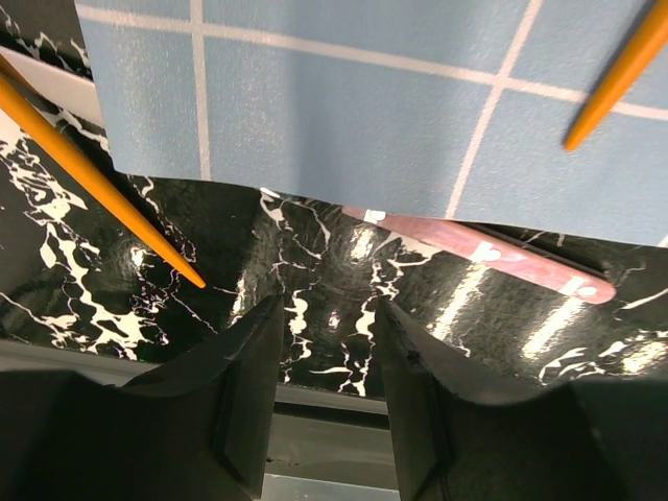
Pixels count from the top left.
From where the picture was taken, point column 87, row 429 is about 4 cm away.
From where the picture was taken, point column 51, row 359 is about 25 cm away.
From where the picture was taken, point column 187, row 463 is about 6 cm away.
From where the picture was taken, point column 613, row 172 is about 13 cm away.
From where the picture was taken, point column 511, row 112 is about 12 cm away.
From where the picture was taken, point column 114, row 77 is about 11 cm away.
